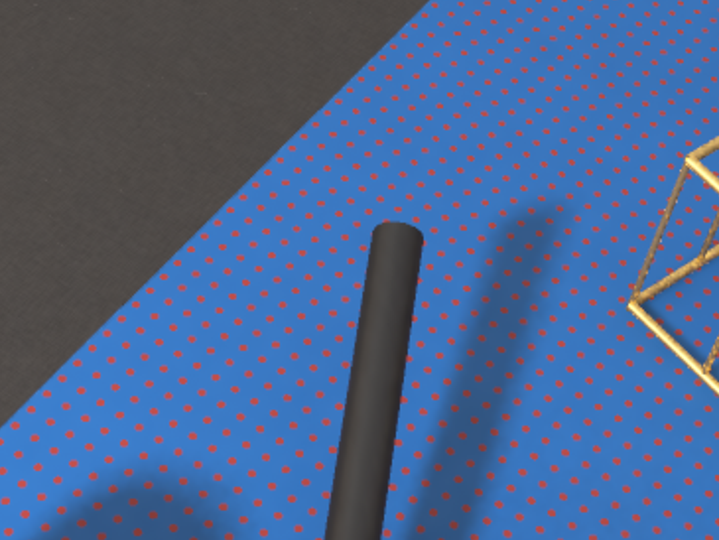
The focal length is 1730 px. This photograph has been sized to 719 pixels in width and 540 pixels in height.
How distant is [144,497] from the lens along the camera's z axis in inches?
28.13

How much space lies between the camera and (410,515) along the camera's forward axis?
72.4 cm

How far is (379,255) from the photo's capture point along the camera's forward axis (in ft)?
2.362

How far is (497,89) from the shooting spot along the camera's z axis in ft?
2.925

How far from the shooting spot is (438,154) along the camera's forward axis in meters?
0.858

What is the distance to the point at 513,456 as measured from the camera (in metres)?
0.750

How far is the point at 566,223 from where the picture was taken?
33.05 inches

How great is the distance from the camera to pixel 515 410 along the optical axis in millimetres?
765

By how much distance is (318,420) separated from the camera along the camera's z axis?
0.749 meters
